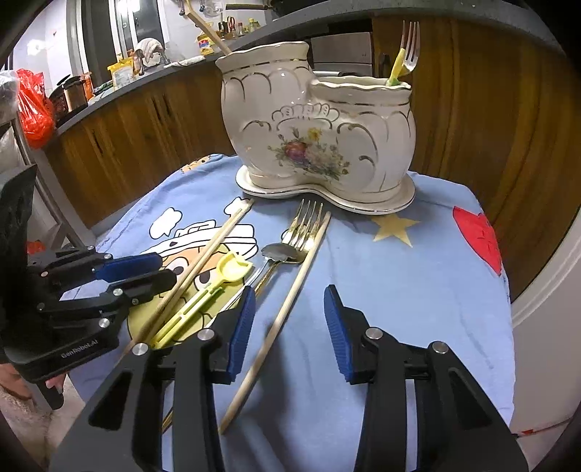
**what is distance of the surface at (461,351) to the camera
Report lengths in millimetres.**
The camera sees the surface at (461,351) at a depth of 97 millimetres.

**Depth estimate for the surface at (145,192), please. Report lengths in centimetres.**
Seen from the camera, the surface at (145,192) lies at a depth of 118.9 centimetres.

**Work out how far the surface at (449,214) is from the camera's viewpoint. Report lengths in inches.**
Along the camera's viewing axis, the surface at (449,214) is 7.2 inches out.

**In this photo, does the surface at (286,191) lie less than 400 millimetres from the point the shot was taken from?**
yep

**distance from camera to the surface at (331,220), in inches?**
The surface at (331,220) has a depth from the camera of 7.8 inches.

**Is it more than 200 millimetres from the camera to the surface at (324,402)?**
nope

